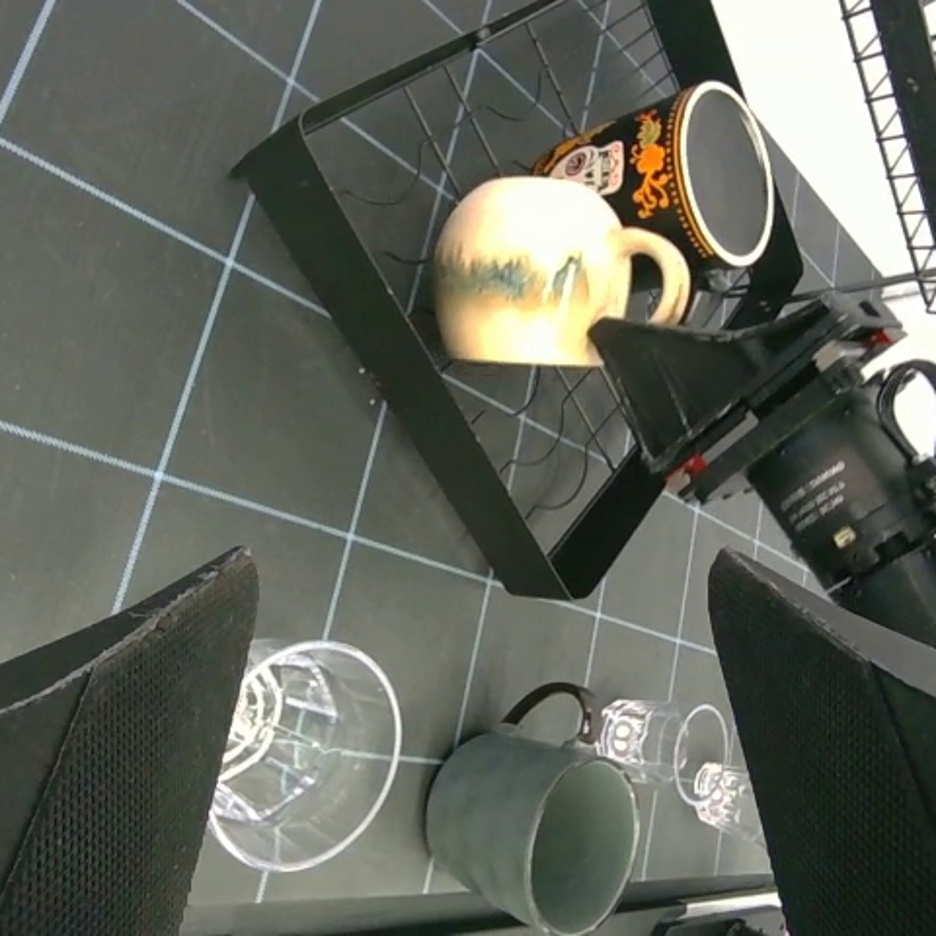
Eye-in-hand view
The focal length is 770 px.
From the jaws, how far left or right is the dish rack seen at 529,453 (centimeters)? Tell me briefly. Best guess: 2.5 centimeters right.
Before grasping the grey handled mug seen at 533,819, does the gripper need to go left? nope
How much more forward travel do the fingers need to be level with the dish rack seen at 529,453 (centimeters)? Tell me briefly. 24.9 centimeters.
